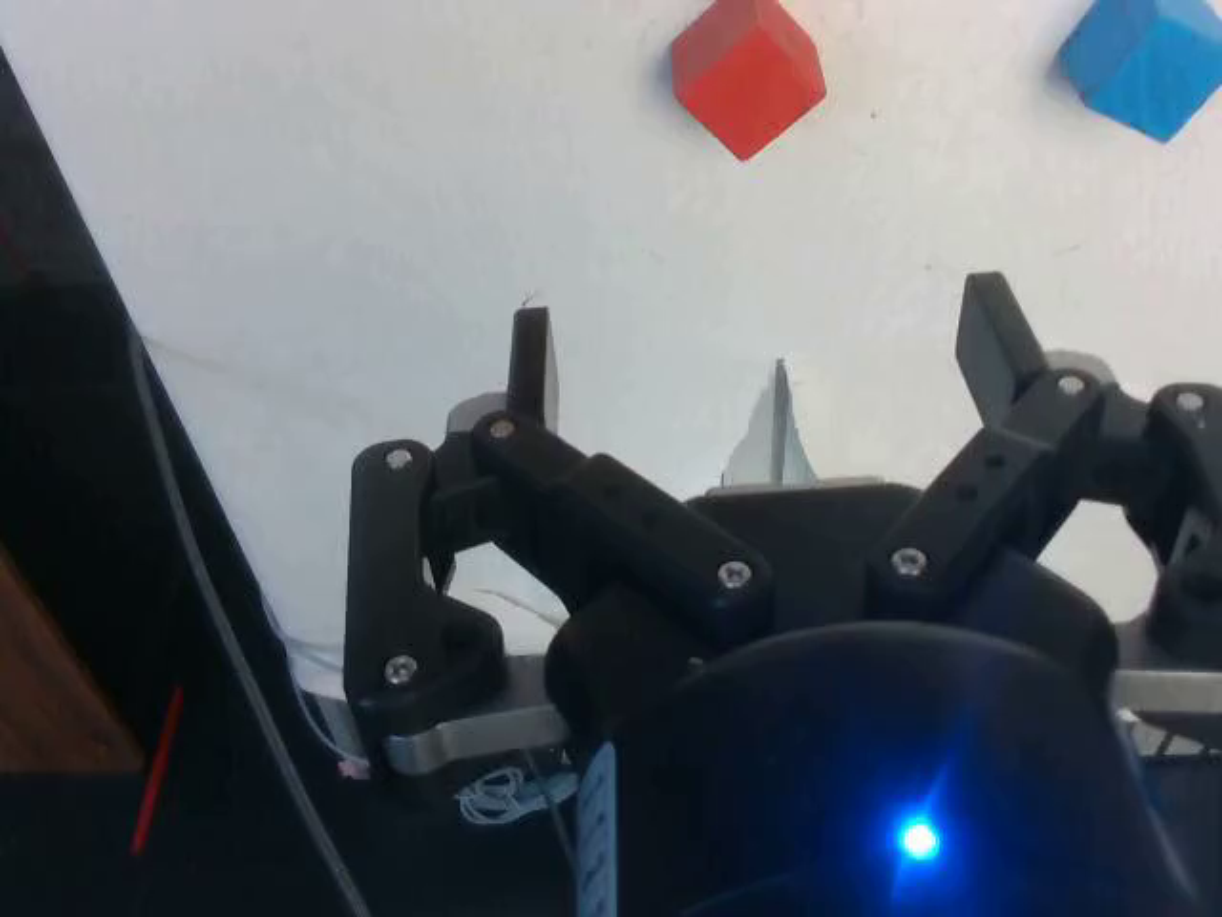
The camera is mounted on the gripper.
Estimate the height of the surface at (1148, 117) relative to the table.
5.1 cm

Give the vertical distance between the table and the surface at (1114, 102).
5.0 cm

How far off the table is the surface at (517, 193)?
0.0 cm

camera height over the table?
52.6 cm

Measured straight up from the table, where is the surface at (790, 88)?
4.9 cm

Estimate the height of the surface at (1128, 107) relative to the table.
5.0 cm

